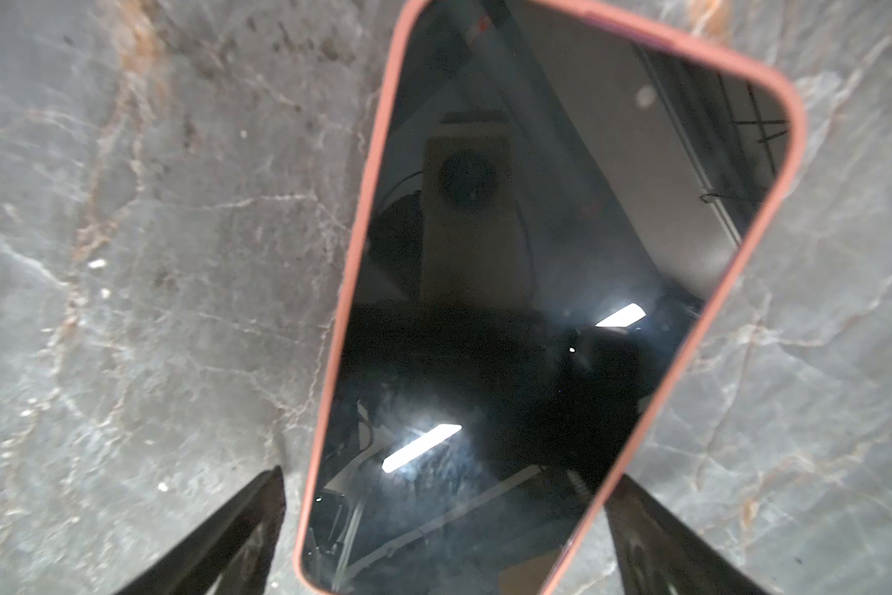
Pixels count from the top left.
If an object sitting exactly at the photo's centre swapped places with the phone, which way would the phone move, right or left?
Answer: Left
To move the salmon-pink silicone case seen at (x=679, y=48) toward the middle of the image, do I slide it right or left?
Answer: Left
